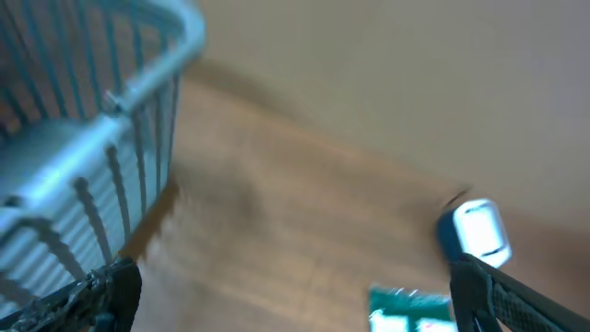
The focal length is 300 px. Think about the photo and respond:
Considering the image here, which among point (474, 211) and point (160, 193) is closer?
point (160, 193)

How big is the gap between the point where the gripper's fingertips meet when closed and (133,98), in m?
0.195

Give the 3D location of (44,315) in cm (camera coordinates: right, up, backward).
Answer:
(-5.1, -3.0, -6.0)

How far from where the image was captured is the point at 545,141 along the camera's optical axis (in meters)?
0.541

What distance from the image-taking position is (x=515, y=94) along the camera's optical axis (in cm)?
49.4

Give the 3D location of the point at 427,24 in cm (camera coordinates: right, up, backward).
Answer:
(20.1, 21.8, -45.3)

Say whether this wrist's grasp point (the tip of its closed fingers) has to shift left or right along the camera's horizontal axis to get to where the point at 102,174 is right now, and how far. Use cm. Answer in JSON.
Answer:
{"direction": "left", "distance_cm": 16.0}

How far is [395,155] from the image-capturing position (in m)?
0.658

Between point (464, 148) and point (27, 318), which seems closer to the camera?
point (27, 318)

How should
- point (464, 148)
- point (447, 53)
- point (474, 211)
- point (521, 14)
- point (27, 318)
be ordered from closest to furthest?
point (27, 318), point (521, 14), point (447, 53), point (474, 211), point (464, 148)

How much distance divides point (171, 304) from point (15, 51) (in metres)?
0.394

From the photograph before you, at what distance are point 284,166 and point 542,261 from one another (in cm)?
57.0

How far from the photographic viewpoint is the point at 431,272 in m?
0.527

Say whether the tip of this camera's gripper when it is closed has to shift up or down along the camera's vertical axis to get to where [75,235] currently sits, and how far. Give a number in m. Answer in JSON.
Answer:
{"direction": "down", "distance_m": 0.023}

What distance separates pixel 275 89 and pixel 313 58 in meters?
0.110

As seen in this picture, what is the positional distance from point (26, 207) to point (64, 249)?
0.315ft

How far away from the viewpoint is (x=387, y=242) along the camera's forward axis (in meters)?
0.542

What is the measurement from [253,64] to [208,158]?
20.2 centimetres

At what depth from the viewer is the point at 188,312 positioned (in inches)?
15.47

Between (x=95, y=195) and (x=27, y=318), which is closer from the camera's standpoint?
(x=27, y=318)

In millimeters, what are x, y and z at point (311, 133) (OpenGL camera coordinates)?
(34, 75, -660)

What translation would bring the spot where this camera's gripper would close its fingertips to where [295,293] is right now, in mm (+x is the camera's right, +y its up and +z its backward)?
(1, -155, -349)

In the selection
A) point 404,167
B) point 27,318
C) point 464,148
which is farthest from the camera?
point 404,167

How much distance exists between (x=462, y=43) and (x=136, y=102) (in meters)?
0.467

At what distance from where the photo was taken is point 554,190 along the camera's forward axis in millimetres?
616

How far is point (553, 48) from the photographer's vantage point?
1.417 ft

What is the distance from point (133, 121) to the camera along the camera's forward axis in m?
0.239
